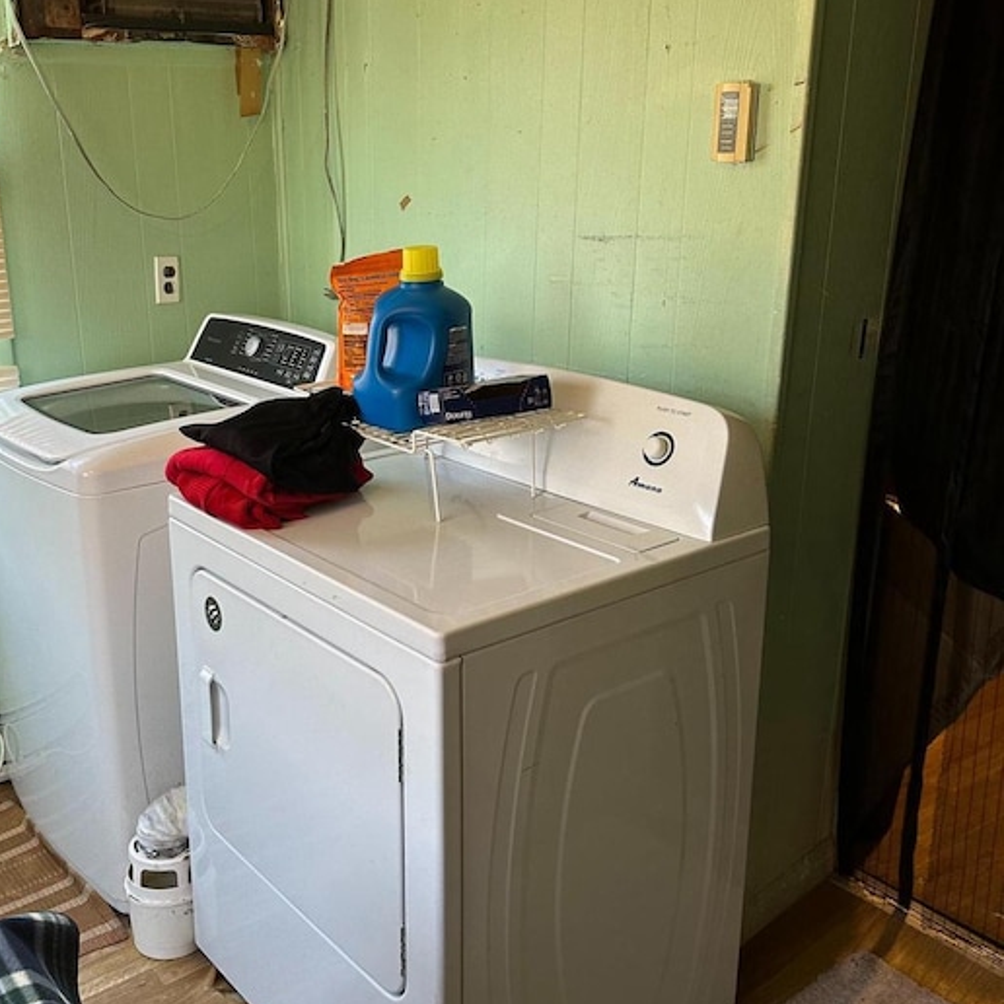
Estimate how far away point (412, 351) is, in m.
1.858
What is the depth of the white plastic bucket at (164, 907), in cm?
217.8
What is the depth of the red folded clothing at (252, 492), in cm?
177.1
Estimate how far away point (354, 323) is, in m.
2.145
